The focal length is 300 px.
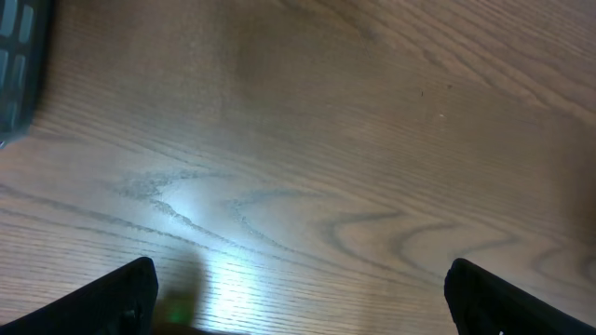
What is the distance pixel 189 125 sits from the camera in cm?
30.8

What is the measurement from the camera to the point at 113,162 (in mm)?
298

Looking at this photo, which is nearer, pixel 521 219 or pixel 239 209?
pixel 239 209

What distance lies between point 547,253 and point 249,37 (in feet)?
1.68

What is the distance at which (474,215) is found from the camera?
15.89 inches

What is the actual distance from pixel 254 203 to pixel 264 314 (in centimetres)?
13.9

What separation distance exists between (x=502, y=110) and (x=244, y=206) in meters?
0.35

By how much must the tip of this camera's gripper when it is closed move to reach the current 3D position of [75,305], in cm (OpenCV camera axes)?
(-4.7, -0.4, -3.1)

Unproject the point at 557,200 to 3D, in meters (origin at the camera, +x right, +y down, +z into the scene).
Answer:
(0.370, 0.047, 0.431)

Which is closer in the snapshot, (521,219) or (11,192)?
(11,192)

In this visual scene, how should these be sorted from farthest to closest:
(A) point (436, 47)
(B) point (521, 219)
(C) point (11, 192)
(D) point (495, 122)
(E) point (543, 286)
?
(E) point (543, 286)
(B) point (521, 219)
(D) point (495, 122)
(A) point (436, 47)
(C) point (11, 192)

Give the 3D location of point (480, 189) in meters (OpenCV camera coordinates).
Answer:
(0.240, 0.028, 0.399)

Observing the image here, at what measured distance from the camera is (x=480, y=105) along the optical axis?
37.8cm

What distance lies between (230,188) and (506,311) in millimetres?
286

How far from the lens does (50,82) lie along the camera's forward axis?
27.6 cm

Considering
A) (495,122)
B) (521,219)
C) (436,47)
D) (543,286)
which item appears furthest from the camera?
(543,286)

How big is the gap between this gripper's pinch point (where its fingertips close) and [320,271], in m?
0.29

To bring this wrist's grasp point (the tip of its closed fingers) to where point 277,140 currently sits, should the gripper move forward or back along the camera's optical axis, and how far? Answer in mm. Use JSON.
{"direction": "forward", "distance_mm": 235}

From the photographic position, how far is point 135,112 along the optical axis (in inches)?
11.62

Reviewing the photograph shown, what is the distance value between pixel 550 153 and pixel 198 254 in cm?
48.0

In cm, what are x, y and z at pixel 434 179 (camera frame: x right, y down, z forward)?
(16.9, 1.4, 38.1)

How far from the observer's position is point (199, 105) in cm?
30.7

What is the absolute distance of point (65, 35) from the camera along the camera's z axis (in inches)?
10.72

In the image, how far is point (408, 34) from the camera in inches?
13.49

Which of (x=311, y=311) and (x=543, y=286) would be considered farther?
(x=543, y=286)

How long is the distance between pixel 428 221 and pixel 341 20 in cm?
26.7

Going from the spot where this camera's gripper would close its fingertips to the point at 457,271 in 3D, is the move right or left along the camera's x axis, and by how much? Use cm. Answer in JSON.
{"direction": "right", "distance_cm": 4.8}
